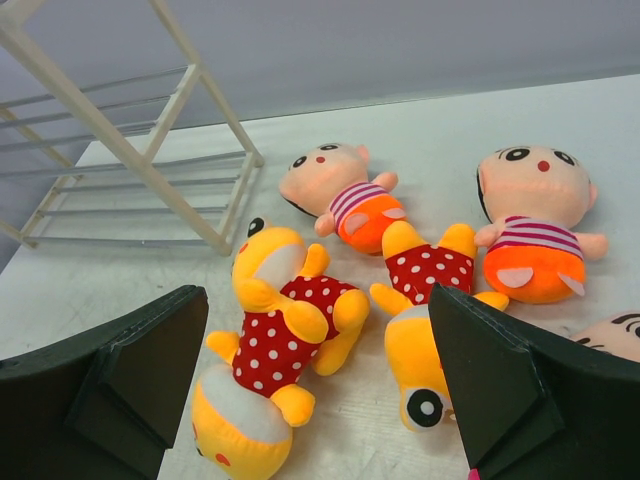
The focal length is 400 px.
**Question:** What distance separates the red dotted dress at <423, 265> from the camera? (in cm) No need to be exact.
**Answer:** 39 centimeters

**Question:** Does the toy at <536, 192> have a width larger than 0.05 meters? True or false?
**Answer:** true

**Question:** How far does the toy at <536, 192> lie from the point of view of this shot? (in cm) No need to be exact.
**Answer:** 38 centimeters

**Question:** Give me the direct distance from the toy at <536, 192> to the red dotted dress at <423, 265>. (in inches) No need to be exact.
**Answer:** 5 inches

